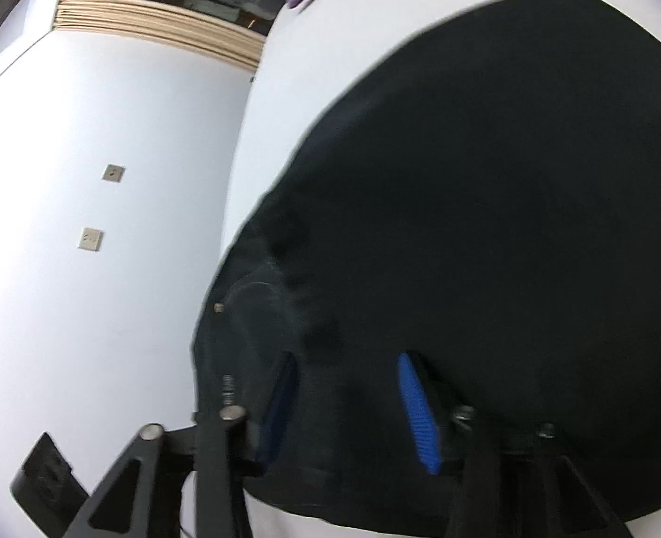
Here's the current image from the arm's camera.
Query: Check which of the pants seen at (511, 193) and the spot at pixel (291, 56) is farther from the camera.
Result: That would be the spot at pixel (291, 56).
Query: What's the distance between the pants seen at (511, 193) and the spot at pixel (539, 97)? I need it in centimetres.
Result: I'd say 5.7 cm.
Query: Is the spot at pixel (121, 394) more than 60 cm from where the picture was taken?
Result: yes
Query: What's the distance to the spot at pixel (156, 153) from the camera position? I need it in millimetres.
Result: 1146 mm from the camera.
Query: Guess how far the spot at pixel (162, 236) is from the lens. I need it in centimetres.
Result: Depth: 107.1 cm.
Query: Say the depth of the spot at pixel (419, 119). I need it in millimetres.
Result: Estimated at 132 mm.
